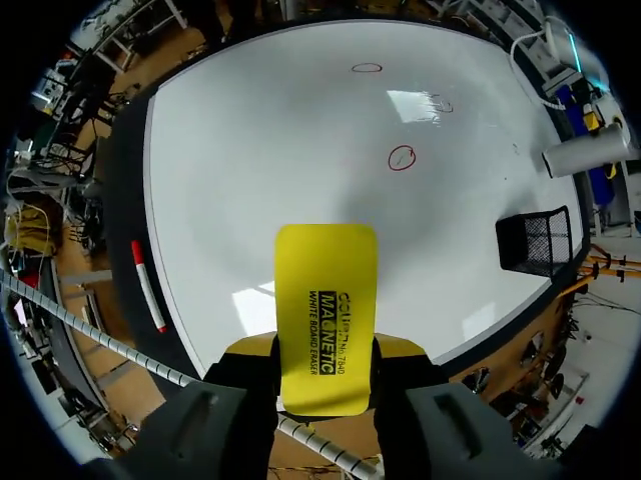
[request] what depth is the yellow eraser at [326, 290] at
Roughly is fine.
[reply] ~90 millimeters.
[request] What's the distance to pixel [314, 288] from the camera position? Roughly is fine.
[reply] ~90 millimeters.
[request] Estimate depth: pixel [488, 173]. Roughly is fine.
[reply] ~221 millimeters.
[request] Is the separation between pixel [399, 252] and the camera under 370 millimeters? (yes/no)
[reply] Yes.
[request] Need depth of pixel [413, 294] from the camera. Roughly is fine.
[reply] ~225 millimeters.
